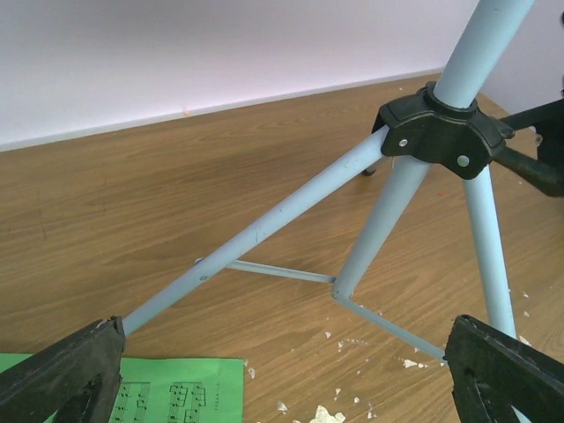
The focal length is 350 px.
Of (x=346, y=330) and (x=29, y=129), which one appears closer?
(x=346, y=330)

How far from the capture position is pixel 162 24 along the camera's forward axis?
0.447 m

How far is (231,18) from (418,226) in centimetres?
38.6

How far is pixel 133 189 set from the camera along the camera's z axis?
43.0cm

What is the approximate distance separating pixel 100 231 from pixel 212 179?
0.488 feet

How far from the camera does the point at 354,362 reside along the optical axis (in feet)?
1.094

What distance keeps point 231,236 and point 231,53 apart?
295 mm

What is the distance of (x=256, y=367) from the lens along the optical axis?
0.318 meters

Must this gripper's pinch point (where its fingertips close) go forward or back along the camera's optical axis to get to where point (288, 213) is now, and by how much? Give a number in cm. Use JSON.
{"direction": "forward", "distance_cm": 10.2}

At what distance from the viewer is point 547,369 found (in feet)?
0.205

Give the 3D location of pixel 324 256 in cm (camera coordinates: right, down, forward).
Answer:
(5.2, 4.9, 40.6)

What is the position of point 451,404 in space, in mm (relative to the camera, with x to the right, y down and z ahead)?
(160, 177, 321)

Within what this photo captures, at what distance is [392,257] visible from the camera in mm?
418

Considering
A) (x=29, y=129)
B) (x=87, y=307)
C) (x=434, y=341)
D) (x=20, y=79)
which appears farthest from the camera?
(x=29, y=129)

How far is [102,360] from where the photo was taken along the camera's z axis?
0.279 feet

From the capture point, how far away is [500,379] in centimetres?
7.1

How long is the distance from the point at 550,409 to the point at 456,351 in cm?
3.0

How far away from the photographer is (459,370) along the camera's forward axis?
3.46 inches

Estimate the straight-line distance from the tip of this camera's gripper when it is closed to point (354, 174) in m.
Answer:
0.113

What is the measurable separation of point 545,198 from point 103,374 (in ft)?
2.092

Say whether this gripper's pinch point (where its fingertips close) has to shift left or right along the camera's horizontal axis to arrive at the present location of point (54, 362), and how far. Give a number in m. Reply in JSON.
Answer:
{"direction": "left", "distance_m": 0.046}

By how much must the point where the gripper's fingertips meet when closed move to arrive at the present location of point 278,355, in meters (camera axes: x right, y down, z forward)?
(-0.002, 0.099, 0.233)

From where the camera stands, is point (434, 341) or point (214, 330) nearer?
point (214, 330)

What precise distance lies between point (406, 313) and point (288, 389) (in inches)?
6.03

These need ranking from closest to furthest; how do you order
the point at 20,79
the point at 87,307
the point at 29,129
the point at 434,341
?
the point at 87,307, the point at 434,341, the point at 20,79, the point at 29,129

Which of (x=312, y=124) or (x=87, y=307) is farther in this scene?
(x=312, y=124)

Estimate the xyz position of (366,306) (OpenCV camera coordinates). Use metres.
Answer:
(0.093, 0.099, 0.375)
